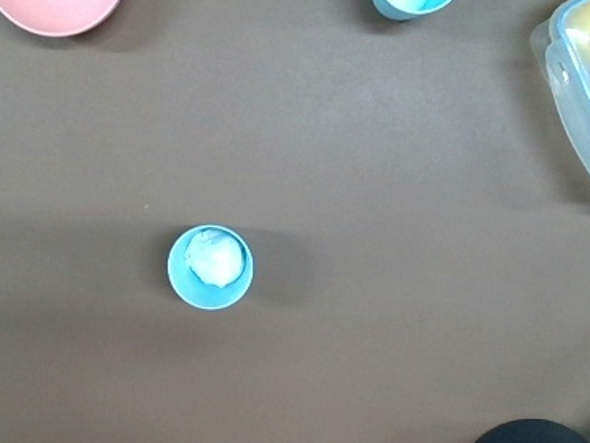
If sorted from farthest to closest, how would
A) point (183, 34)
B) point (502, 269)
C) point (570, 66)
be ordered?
point (502, 269) → point (183, 34) → point (570, 66)

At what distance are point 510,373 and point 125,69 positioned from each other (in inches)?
19.71

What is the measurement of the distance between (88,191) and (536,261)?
45.8cm

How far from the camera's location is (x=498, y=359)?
65.2 cm

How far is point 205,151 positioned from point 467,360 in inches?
13.66

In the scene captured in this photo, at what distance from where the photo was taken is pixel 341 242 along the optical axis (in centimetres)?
63.1

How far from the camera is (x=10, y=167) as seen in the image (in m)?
0.611

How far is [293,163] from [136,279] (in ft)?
0.653

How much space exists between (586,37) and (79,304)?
1.758ft

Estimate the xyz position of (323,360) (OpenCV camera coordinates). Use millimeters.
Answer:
(30, 147, 647)

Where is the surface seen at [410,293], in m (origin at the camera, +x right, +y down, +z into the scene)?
(0.117, 0.075, 0.640)

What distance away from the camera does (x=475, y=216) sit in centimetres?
63.2

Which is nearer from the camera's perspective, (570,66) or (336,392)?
(570,66)

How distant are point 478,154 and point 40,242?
449 mm

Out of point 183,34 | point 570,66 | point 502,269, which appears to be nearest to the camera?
point 570,66

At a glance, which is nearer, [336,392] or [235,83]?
[235,83]

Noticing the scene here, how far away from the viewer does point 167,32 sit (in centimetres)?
60.0

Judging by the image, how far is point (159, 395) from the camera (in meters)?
0.646

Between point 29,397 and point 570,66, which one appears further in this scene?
point 29,397

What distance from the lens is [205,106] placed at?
610 millimetres

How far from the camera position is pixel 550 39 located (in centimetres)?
60.0

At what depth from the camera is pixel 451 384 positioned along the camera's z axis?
0.654 m

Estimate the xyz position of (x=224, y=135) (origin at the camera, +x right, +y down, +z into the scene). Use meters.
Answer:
(-0.070, -0.084, 0.614)
